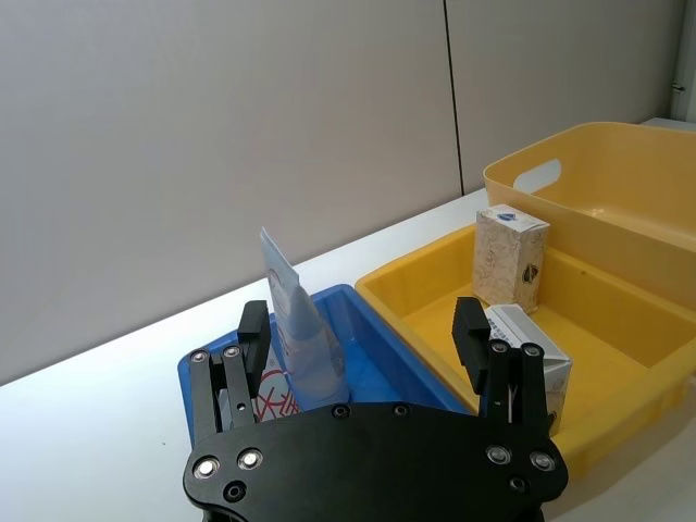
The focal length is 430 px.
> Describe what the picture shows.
A two-fingered gripper is poised over a white surface with plastic bins that hold small boxes and a squeeze tube.
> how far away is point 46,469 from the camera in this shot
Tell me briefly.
It's about 38.9 cm away.
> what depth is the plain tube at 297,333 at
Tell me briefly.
The plain tube at 297,333 sits about 28.5 cm away.
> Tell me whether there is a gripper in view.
Yes, there is.
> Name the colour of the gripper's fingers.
Black
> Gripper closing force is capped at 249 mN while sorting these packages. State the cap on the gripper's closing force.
249 mN
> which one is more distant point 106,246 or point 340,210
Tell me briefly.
Point 340,210 lies farther out.
